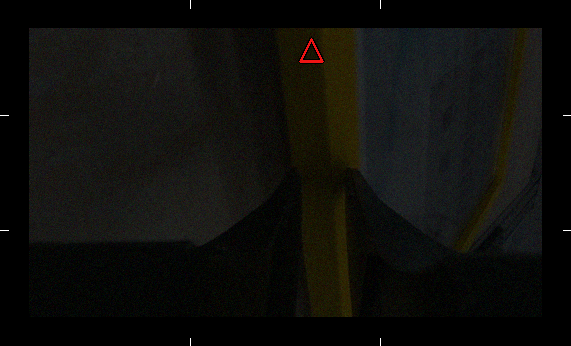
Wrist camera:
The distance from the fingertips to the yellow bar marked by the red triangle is 5.1 cm.
